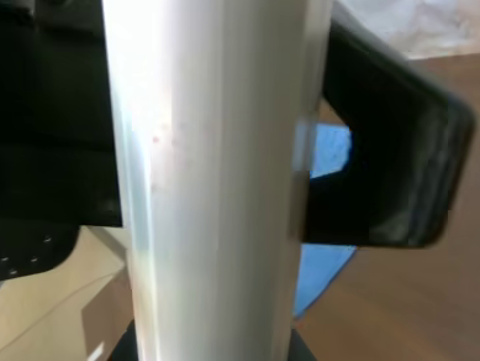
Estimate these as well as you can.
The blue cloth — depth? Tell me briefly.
The blue cloth has a depth from the camera of 20.1 inches.
